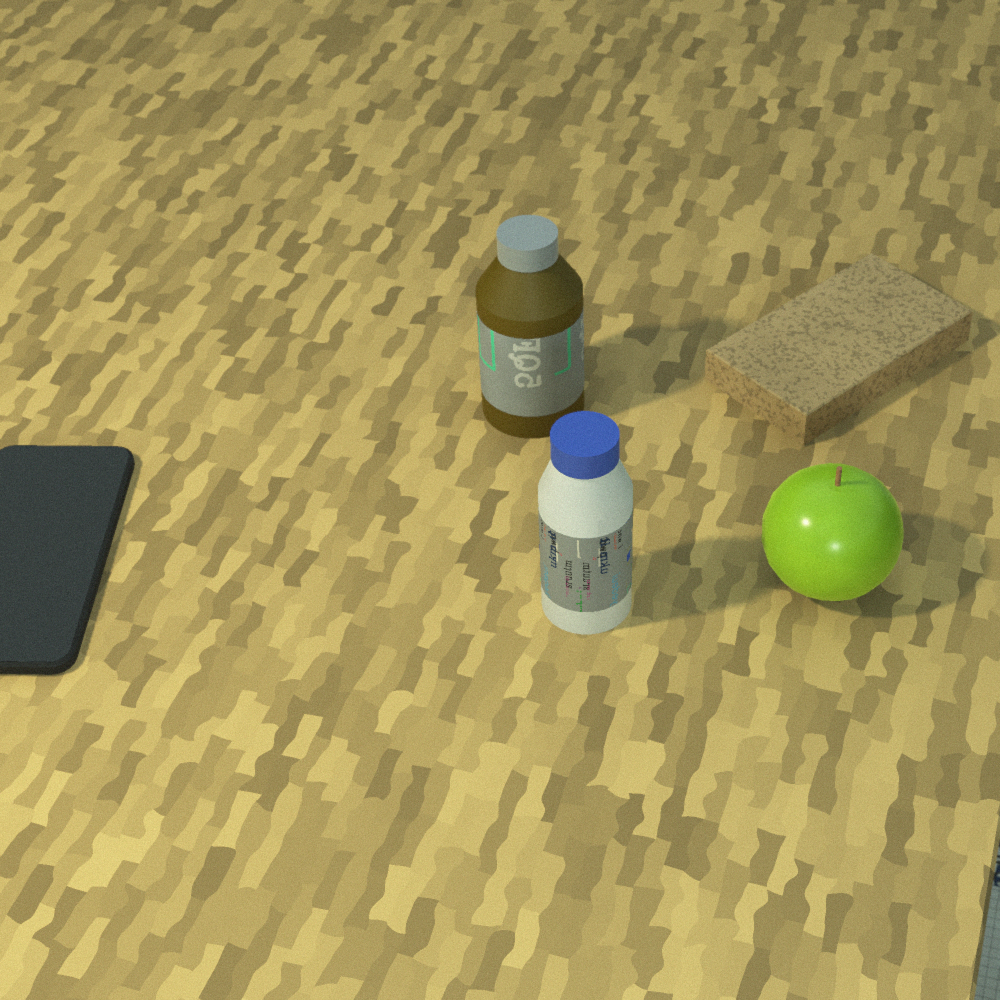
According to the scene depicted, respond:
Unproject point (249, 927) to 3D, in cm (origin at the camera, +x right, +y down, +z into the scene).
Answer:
(-10.1, 17.2, 74.5)

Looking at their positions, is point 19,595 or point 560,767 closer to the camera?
point 560,767

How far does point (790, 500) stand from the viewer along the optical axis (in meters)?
0.837

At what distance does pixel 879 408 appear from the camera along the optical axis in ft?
3.154

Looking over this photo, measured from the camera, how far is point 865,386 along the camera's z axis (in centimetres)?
95.1

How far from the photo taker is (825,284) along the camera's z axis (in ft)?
3.299

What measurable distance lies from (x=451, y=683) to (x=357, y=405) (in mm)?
203

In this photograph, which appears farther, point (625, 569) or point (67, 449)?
point (67, 449)

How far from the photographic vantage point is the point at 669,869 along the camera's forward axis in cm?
75.7

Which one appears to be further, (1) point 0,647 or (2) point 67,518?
(2) point 67,518

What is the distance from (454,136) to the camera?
3.832 feet

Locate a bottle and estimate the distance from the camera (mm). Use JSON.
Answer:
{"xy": [585, 526], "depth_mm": 806}

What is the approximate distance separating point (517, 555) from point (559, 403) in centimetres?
9.4

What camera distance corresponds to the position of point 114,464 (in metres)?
0.941

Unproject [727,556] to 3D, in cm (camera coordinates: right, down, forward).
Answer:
(10.9, 2.7, 88.7)

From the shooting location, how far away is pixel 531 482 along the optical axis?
93.1 centimetres

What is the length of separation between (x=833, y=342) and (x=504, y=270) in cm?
18.7

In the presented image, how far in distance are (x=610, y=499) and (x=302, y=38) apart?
1.932ft
